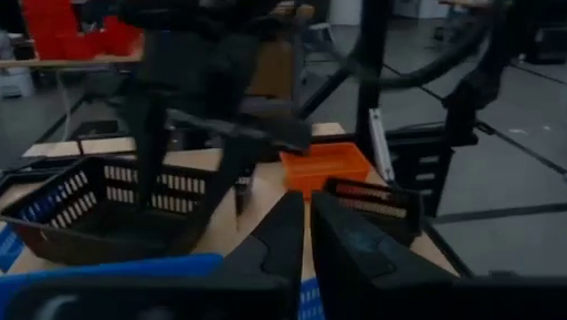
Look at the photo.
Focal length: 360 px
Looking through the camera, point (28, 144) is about 2.8 m away.
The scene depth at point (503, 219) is 2.1 m.
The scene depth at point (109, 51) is 2.1 m.
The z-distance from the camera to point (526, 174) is 2.5 m.
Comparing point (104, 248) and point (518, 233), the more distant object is point (518, 233).
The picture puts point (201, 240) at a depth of 0.3 m.
